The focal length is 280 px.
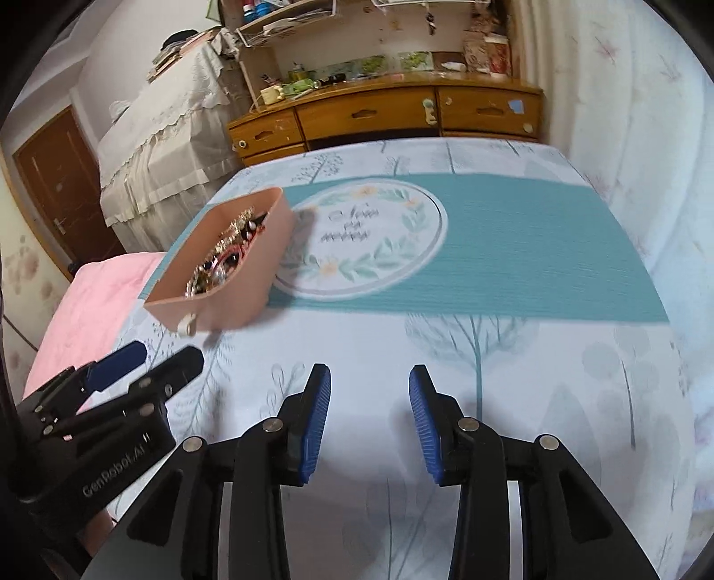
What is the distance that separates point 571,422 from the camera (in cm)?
12.6

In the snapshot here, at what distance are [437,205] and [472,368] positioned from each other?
0.627ft

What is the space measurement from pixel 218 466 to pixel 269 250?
217 millimetres

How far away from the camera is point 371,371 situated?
0.180 m

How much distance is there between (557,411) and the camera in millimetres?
134

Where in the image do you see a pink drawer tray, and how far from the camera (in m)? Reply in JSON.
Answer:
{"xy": [232, 307], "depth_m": 0.209}

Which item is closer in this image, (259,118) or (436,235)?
(436,235)

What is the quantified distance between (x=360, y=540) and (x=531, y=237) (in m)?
0.284

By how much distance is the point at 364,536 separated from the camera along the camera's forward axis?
115 mm

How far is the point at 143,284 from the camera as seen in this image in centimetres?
57.1

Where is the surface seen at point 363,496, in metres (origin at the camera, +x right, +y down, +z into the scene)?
(-0.004, 0.109, 0.131)

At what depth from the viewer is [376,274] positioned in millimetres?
233

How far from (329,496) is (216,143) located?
4.406 feet

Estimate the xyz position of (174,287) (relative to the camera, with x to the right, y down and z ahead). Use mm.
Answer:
(-222, -22, 254)

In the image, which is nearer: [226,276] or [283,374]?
[283,374]

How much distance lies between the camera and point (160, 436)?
73 mm

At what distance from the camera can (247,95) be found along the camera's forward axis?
3.093ft

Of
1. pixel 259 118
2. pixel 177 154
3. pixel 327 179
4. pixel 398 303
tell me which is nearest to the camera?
pixel 398 303
